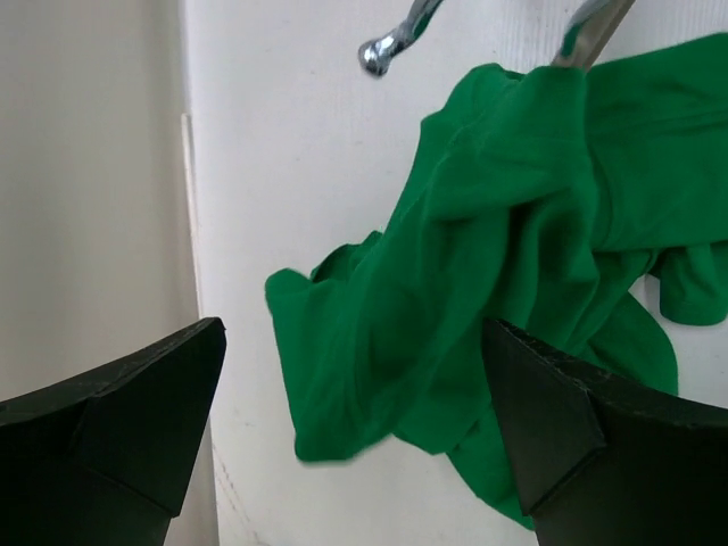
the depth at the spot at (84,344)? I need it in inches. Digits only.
17.1
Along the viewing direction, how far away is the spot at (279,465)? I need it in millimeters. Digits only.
489
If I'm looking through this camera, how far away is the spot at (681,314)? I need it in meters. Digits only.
0.269
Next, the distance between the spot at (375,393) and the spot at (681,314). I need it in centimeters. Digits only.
22.1
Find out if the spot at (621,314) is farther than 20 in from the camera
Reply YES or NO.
NO
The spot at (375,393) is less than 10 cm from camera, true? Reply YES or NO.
NO
